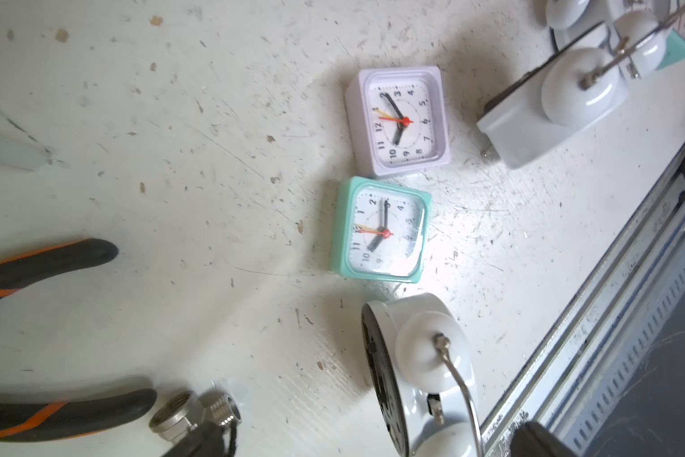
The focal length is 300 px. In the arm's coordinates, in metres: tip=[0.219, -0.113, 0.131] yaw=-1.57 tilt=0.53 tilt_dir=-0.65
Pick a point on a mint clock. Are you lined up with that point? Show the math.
Mint clock: at (382, 213)
Where the gripper would land: (313, 334)
Offset right in the image: about 0.041 m
Offset up in the image: about 0.077 m
Image right, in the arm's axes = (cos(yaw), sin(yaw)) = (cos(-1.57), sin(-1.57)) = (0.001, -1.000)
Image up, in the arm's axes = (-sin(yaw), cos(yaw)) = (1.000, 0.001)
Move = offset right * image right + offset up * image up = 0.041 * (0.001, -1.000) + 0.077 * (1.000, 0.001) = (0.077, -0.041) m
New position = tip + move = (0.219, -0.113) + (0.077, -0.041) = (0.296, -0.154) m
Distance to move = sqrt(0.077^2 + (-0.041)^2) = 0.087 m
Lined up (within 0.02 m)? 0.087 >= 0.02, so no
